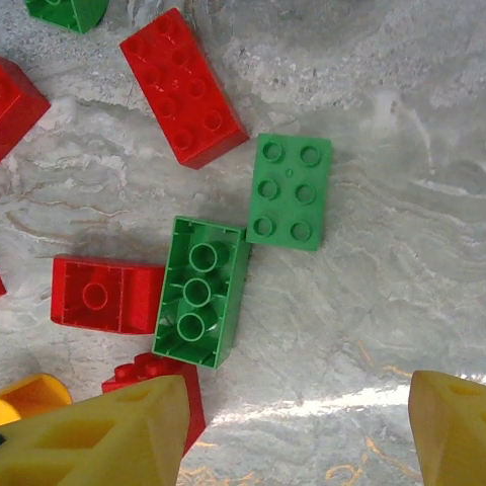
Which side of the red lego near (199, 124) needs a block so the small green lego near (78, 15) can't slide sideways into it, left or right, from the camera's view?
left
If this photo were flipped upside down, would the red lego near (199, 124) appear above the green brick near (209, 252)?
no
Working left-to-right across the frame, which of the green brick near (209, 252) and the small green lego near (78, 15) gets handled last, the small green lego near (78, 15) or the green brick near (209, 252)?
the green brick
